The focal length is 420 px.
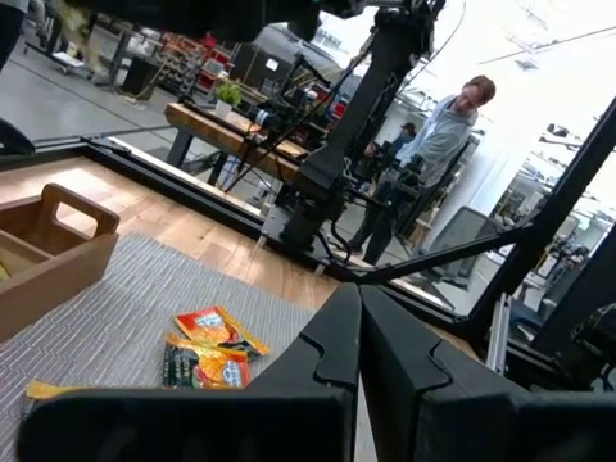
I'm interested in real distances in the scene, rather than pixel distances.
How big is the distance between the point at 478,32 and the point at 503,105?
82.3 centimetres

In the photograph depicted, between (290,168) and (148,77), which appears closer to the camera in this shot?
(290,168)

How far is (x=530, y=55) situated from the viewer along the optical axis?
420.9cm

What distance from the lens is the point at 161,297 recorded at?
41.7 centimetres

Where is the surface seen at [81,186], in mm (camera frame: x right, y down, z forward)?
(-300, -59, 563)

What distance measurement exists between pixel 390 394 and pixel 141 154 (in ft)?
2.55

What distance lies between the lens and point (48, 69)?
4461 mm

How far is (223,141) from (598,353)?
1375 millimetres

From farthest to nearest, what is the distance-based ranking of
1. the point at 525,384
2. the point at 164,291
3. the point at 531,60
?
1. the point at 531,60
2. the point at 525,384
3. the point at 164,291

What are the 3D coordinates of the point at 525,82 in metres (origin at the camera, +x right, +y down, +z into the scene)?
(2.285, -1.556, 4.250)

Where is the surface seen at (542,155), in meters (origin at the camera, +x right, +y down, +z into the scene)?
(2.446, -0.784, 4.218)

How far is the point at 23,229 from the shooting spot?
0.37 metres

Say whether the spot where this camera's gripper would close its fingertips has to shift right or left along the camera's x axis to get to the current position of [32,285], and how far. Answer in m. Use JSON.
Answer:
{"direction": "left", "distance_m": 0.201}

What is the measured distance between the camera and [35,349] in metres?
0.29

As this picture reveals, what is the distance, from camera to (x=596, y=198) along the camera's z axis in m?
3.84

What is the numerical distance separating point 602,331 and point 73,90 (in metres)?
4.85

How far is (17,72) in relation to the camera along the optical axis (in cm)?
410.4

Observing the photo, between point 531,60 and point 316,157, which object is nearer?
point 316,157

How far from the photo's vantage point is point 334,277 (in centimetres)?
70.6

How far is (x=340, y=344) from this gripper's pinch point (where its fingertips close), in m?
0.04

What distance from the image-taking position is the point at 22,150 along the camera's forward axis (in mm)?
519

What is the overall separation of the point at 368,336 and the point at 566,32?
5.10 metres

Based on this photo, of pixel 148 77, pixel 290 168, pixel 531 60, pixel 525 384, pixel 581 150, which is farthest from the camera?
pixel 148 77

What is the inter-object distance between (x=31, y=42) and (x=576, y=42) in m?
5.82

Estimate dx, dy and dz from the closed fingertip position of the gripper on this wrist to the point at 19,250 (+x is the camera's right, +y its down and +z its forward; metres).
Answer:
(-0.227, -0.005, 0.204)

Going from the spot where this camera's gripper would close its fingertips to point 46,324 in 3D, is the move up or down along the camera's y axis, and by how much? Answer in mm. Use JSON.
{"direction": "down", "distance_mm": 50}

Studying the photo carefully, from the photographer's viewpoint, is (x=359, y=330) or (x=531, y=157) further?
(x=531, y=157)
